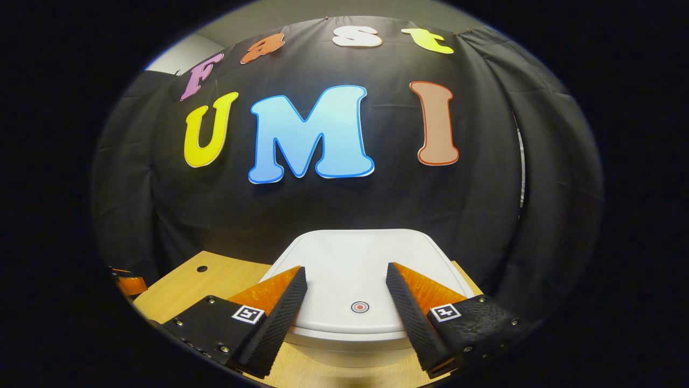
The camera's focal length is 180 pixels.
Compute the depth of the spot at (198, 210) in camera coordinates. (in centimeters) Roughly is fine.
50 cm.
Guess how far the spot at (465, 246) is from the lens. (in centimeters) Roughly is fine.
47 cm.
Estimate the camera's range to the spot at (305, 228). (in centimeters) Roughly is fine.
48 cm.
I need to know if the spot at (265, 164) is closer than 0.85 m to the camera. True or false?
True.
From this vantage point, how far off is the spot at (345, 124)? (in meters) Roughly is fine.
0.39 m.
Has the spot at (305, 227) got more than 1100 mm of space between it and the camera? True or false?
False.
